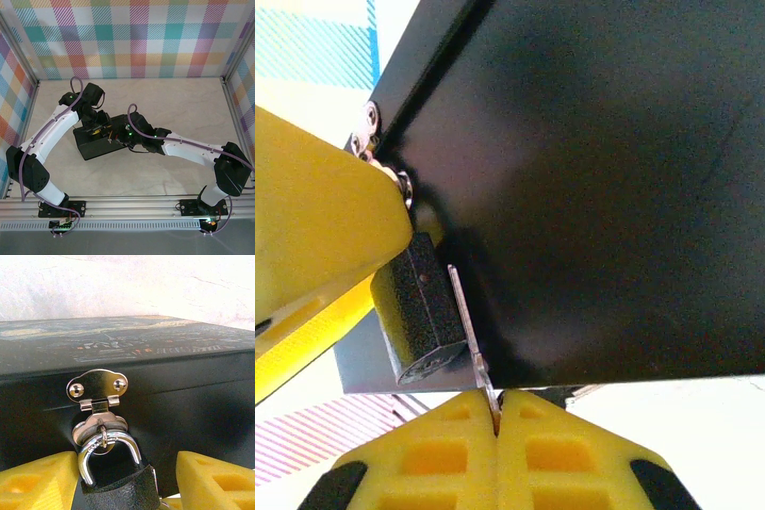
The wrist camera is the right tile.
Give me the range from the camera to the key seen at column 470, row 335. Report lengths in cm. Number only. 9
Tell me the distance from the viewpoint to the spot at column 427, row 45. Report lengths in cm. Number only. 9
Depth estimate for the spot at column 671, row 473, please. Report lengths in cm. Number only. 6
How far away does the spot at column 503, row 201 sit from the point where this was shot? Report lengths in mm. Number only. 79
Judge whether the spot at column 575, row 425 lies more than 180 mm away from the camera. no
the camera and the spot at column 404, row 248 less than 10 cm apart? yes
